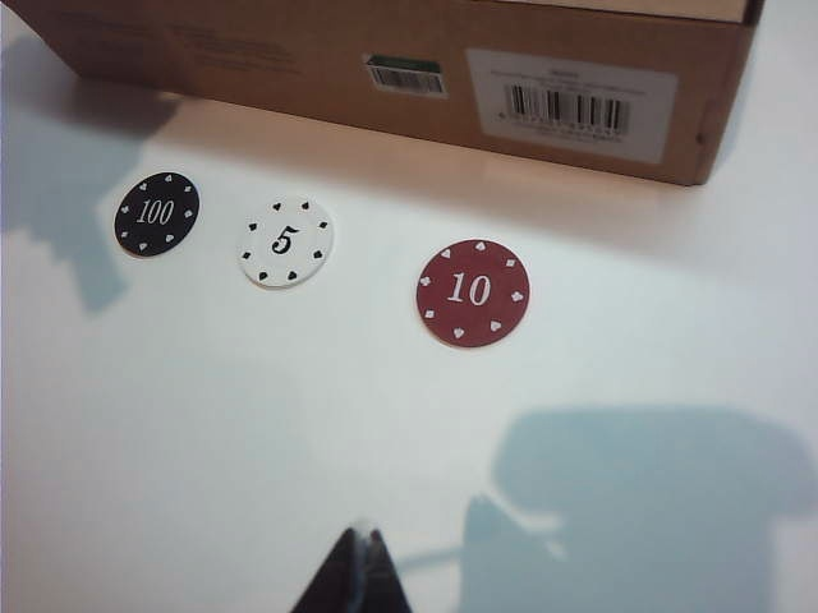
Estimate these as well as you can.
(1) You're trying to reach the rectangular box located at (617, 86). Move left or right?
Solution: right
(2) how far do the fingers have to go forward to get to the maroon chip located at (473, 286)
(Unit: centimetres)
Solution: 11.0
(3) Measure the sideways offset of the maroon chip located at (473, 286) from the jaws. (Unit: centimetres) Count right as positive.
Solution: 2.6
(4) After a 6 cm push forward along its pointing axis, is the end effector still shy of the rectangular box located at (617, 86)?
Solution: Yes.
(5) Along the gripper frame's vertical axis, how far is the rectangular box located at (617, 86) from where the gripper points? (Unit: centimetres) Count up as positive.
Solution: 4.9
